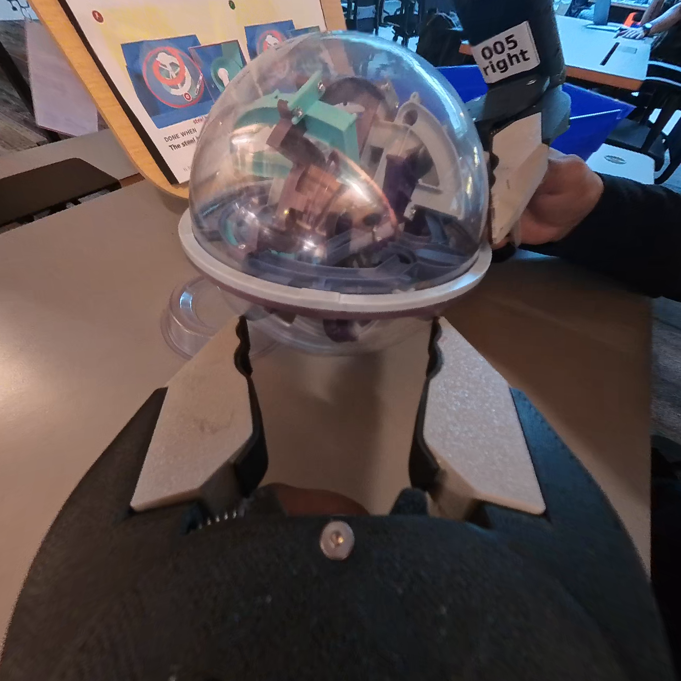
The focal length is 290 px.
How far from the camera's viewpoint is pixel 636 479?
19.2cm

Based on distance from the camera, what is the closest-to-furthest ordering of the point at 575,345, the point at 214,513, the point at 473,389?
the point at 214,513 < the point at 473,389 < the point at 575,345

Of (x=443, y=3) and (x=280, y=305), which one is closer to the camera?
(x=280, y=305)

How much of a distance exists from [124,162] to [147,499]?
505 mm

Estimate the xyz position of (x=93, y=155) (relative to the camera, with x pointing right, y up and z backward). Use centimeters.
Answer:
(-34.5, 25.9, -39.9)

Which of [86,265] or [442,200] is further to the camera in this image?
[86,265]

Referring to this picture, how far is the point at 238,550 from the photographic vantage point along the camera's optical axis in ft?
0.159

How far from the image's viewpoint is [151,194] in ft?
1.157

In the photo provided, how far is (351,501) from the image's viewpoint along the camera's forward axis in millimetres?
172

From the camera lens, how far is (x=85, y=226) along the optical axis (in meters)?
0.307

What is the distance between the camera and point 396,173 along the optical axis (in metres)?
0.105

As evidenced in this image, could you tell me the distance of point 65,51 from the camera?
0.699ft

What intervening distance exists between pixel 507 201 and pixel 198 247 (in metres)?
0.147

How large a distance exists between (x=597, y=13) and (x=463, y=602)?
166.63 inches

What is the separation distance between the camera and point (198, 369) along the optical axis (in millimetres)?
94

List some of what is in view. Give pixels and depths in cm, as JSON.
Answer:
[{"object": "wooden board", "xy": [121, 121], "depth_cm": 24.2}, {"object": "blue bin", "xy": [589, 117], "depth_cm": 33.3}, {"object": "tan work table", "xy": [92, 331], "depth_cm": 23.0}]

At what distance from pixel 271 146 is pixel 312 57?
0.141 feet

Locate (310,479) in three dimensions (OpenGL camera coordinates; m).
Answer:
(-0.019, -0.087, -0.178)
